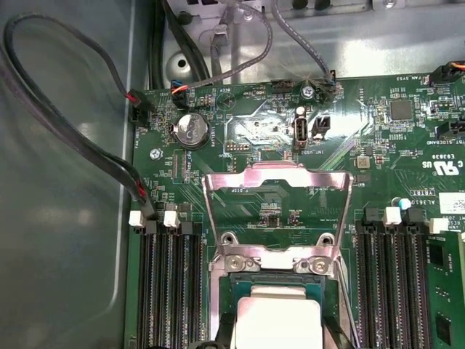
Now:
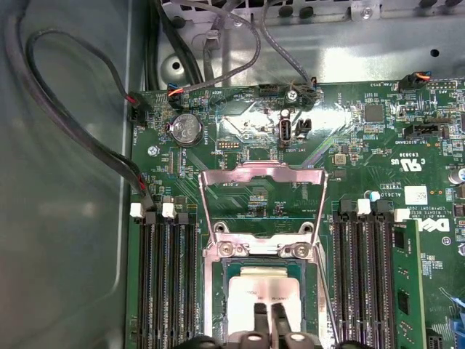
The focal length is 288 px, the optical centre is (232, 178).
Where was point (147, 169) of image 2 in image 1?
[149, 173]
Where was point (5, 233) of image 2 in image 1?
out of view
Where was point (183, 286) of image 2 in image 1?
[187, 303]
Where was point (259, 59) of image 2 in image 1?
[270, 54]
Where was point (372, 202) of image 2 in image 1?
[402, 210]
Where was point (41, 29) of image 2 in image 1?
[24, 13]
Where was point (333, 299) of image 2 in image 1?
[358, 322]
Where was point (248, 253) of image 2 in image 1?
[259, 267]
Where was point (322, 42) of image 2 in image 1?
[341, 34]
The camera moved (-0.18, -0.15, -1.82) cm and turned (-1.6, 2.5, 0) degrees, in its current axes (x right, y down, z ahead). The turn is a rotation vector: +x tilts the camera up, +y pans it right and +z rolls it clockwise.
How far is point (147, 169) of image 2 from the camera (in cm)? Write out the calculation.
In image 1: (149, 173)
Lens distortion: small
Corrected for the turn = (149, 173) rotated by (1.6, -2.5, 0) degrees = (135, 165)
Shift in x = 135 - 147 = -12 px
Pixels from centre = 135 - 232 = -97 px
Depth = (focal length * move right - pixels from centre * move ahead) / shift = (288 * (-0.18) - (-97) * (-1.82)) / (-12) = (-51.84 - 176.54) / (-12) = -228.38 / (-12) = 19.0 cm
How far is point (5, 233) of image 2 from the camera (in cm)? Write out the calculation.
In image 1: out of view, so can't triangulate
Depth by eye ~ 10.4 cm
